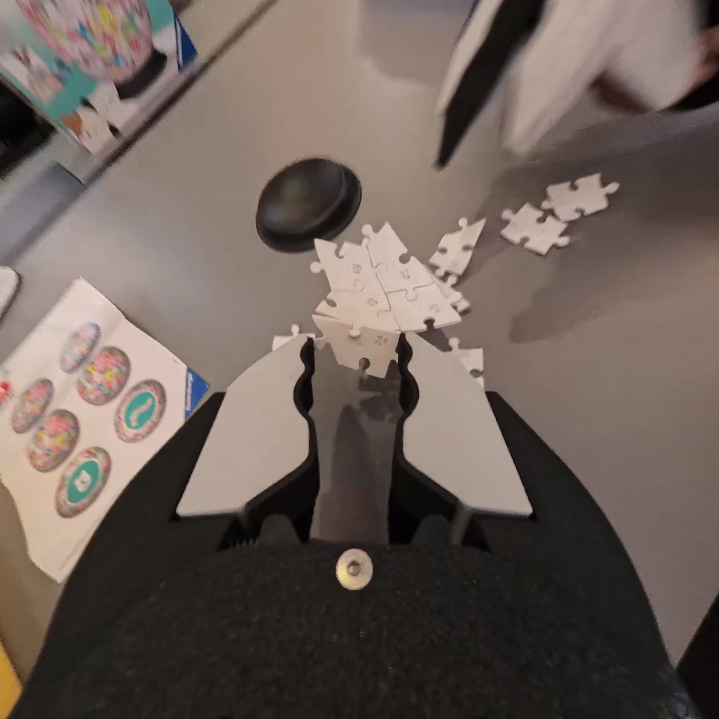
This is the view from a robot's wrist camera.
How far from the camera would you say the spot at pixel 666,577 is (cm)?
Approximately 12.0 cm.
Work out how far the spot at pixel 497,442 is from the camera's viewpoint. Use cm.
The spot at pixel 497,442 sits about 7.6 cm away.
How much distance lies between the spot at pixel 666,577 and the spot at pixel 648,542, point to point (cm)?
Roughly 1.2 cm in a straight line.
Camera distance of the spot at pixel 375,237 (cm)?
Close to 16.5 cm.
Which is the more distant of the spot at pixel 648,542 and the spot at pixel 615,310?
That's the spot at pixel 615,310.
